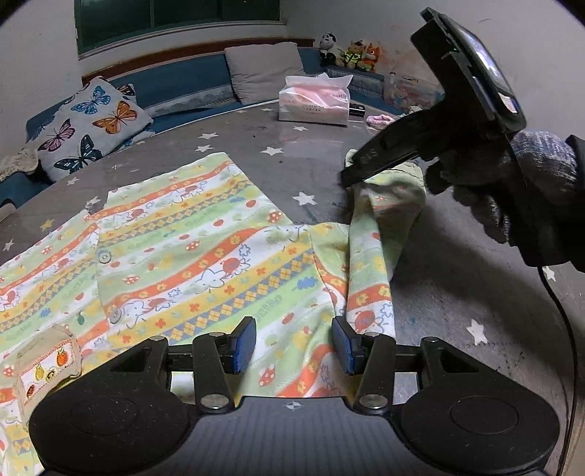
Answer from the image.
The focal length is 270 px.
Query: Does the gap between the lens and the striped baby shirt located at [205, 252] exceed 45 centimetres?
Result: no
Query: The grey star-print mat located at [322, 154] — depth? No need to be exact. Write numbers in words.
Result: thirty-five centimetres
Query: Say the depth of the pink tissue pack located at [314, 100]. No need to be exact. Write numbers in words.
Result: forty-one centimetres
